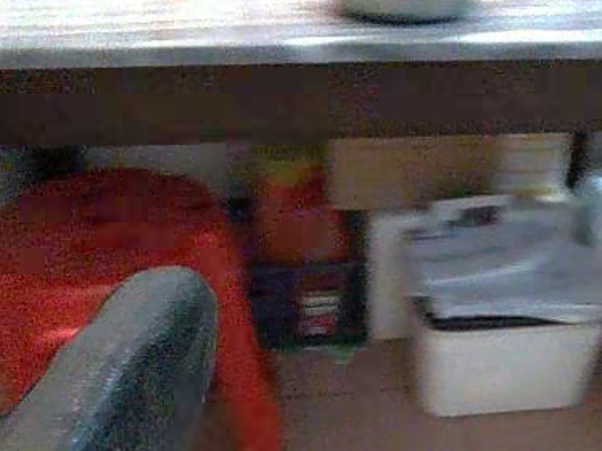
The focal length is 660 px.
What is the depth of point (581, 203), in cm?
117.7
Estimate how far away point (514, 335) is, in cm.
100.3
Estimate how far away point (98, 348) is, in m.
0.072
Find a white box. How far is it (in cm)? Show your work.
Pixel: (503, 369)
Opposite edges: (413, 361), (591, 374)
Size in pixels = √((591 - 413)² + (374 - 361)²) = 178 px
True size ≈ 30.1 cm
Distance from the camera = focal length · true size / size in pixels = 660 · 30.1 / 178 = 111.6 cm
